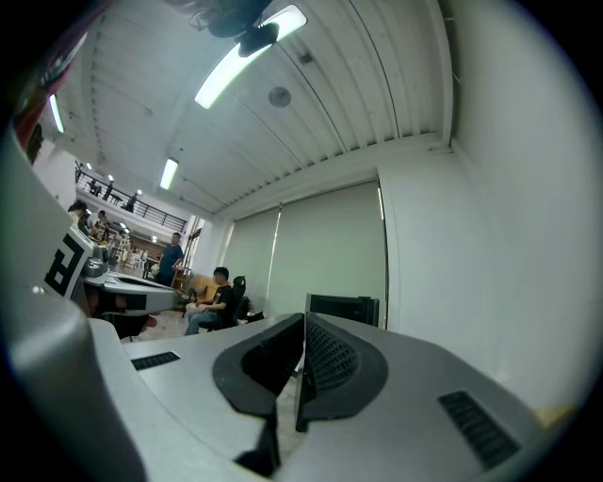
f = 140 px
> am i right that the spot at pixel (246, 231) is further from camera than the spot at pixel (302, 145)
yes
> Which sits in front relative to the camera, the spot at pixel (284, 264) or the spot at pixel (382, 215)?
spot at pixel (382, 215)
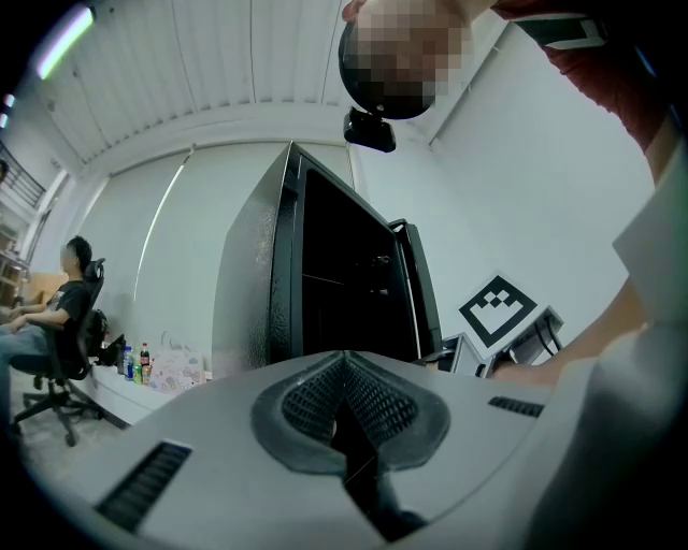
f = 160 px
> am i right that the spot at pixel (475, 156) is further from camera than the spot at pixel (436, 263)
yes
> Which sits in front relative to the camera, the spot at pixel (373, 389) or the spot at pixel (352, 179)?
spot at pixel (373, 389)
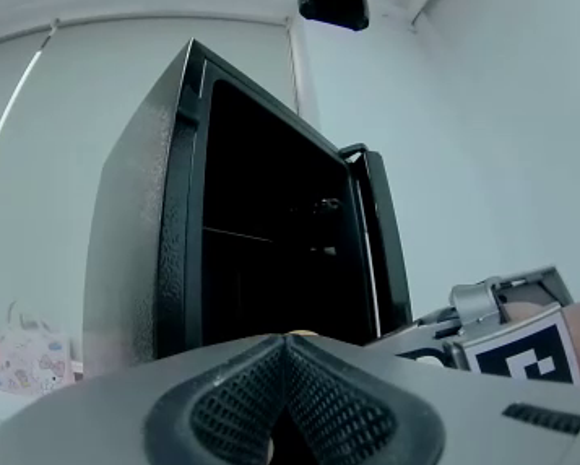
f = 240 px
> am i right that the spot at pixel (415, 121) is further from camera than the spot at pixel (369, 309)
yes
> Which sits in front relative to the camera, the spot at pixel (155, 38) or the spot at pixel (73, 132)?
spot at pixel (73, 132)
